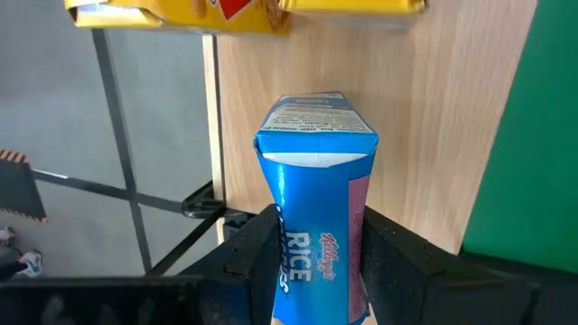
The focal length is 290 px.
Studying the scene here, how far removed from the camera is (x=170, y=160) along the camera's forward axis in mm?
1438

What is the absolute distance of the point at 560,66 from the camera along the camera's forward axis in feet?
0.627

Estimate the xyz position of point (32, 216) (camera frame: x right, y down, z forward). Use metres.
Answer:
(-1.837, 0.363, 2.056)

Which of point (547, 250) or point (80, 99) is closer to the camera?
point (547, 250)

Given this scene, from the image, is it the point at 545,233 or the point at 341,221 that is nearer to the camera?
the point at 341,221

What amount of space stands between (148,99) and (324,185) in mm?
1456

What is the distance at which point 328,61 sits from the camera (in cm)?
19.7

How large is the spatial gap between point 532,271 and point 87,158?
6.375 feet

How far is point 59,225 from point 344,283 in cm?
252.0

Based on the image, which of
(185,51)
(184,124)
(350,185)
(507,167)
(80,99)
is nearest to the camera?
(350,185)

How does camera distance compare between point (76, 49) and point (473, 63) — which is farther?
point (76, 49)

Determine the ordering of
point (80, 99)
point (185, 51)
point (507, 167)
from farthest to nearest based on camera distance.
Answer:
point (80, 99) > point (185, 51) > point (507, 167)

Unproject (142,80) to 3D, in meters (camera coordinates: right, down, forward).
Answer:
(-0.674, -0.381, 1.313)

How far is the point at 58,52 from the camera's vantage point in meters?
1.402

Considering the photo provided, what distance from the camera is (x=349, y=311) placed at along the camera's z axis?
9.3 centimetres

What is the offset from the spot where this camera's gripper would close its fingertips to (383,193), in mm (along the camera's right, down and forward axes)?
(57, 2, 106)

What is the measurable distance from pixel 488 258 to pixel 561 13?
18.7 cm

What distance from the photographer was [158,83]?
1.289 m

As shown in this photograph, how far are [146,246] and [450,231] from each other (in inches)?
74.63

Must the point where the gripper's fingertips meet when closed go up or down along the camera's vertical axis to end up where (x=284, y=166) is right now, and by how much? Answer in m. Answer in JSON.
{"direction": "up", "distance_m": 0.019}

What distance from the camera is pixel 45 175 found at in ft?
5.972

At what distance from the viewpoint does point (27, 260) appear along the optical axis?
2.178m

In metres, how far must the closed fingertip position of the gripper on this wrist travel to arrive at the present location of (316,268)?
0.024

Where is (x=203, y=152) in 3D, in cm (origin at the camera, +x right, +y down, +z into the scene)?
(-40.7, -6.0, 135.4)

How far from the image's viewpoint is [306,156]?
0.269ft

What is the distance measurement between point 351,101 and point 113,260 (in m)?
2.246

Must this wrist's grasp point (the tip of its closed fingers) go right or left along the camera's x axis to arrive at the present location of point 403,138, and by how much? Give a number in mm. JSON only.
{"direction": "right", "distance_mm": 65}
